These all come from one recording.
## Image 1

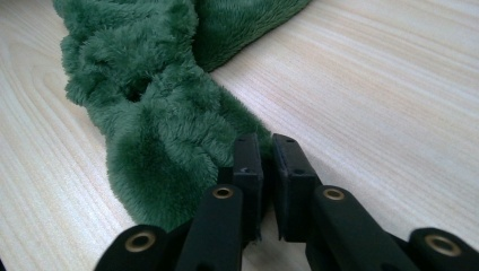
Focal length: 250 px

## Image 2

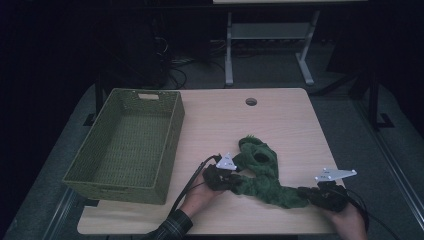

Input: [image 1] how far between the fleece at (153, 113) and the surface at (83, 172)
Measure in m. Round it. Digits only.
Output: 0.07
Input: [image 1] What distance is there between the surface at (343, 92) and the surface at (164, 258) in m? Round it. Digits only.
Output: 0.12
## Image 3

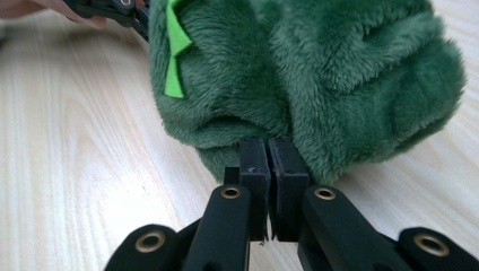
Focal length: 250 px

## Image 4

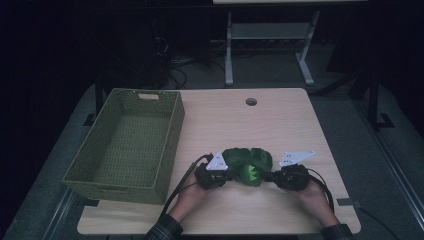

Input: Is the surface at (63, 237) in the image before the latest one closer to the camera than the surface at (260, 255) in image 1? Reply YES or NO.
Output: NO
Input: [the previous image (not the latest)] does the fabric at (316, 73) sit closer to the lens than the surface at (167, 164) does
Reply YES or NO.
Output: YES
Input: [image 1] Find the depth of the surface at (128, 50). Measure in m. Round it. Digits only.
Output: 0.10
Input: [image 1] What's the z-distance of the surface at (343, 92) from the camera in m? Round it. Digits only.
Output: 0.13
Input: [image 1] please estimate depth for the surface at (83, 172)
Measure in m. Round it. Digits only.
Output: 0.13
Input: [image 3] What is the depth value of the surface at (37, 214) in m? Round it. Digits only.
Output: 0.15
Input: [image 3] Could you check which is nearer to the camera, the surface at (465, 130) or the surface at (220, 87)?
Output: surface at (220, 87)
